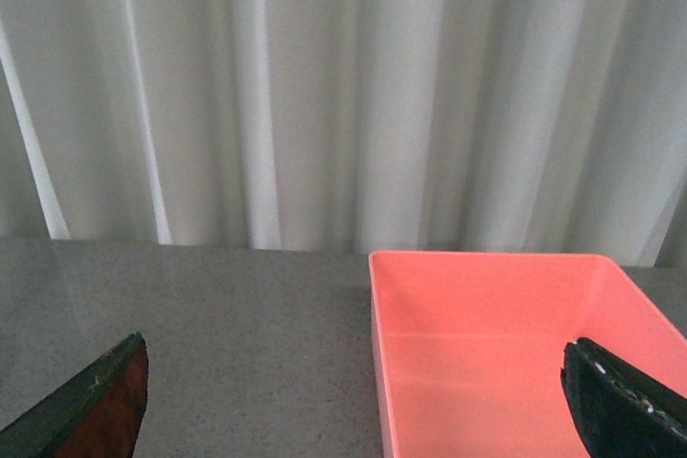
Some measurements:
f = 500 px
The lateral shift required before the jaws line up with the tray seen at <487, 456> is 0.14 metres right.
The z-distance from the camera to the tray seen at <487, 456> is 0.42 metres.
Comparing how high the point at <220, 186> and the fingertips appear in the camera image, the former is higher.
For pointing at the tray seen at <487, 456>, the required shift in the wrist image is down.
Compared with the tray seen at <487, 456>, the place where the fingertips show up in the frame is higher.
